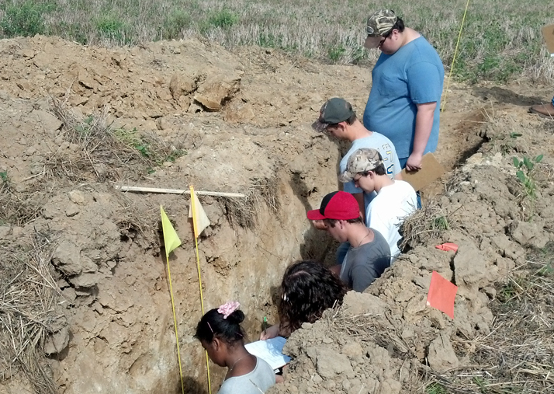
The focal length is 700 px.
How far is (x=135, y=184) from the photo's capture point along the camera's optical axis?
559cm

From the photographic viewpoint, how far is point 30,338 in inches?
160

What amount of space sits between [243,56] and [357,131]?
16.2 feet

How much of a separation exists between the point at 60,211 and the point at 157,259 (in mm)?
763

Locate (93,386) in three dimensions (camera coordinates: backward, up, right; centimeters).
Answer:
(-448, -122, -118)

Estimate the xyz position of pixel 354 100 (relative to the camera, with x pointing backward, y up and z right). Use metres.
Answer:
(-8.81, 1.20, 0.98)

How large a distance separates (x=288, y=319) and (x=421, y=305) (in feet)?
2.94

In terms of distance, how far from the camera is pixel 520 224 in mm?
4920

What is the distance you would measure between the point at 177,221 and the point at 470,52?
8000 millimetres

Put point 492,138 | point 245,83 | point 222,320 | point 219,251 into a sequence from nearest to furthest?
1. point 222,320
2. point 219,251
3. point 492,138
4. point 245,83

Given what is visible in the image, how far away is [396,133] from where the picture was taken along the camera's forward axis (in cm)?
566

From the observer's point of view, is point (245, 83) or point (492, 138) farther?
point (245, 83)

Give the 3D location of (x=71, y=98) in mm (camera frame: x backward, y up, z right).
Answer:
(-7420, 1014, -2122)

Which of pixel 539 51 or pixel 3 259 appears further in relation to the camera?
pixel 539 51

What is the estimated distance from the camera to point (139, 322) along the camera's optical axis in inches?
193

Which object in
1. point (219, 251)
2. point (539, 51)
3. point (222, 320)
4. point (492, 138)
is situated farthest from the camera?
point (539, 51)

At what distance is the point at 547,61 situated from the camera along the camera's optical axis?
1063cm

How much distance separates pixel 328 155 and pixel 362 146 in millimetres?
2114

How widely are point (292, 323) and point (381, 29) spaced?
226cm

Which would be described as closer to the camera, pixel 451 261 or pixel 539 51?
pixel 451 261

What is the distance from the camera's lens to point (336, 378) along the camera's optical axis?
11.1 ft

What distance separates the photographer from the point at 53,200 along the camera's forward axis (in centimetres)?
495

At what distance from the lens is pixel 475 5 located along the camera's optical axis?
18847 mm
